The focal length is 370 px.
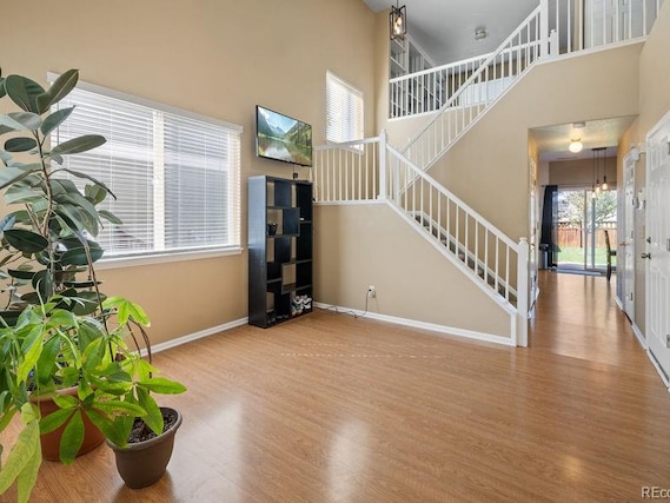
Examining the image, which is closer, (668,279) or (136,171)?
(668,279)

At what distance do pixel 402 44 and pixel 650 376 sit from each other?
668cm

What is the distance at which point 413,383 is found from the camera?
2.97 m

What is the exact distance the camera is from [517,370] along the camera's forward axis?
319 centimetres

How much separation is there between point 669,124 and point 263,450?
371 centimetres

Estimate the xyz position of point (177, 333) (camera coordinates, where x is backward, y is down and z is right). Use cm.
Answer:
(-385, 86, -164)

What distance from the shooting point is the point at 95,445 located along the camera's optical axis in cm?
219

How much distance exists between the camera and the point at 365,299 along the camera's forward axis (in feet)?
16.3

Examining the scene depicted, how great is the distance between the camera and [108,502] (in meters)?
1.76

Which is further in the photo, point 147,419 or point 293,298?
point 293,298

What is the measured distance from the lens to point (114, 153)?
330cm

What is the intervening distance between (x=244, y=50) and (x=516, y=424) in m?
4.67

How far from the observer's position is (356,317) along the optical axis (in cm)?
490

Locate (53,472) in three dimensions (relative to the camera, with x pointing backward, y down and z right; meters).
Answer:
(-1.98, 1.17, -1.49)

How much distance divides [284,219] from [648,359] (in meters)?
4.19

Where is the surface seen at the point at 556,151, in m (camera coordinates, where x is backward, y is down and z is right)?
(-6.66, -1.81, 4.01)

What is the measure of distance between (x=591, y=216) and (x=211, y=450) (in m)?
10.5

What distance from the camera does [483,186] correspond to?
5.14 meters

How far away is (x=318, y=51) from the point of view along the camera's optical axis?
5.61m

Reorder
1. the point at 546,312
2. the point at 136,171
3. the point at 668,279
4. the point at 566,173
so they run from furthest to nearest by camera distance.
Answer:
the point at 566,173 → the point at 546,312 → the point at 136,171 → the point at 668,279

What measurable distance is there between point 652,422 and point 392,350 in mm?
1999

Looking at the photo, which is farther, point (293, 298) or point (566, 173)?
point (566, 173)

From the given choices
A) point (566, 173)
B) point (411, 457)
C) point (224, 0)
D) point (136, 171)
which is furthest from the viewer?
point (566, 173)
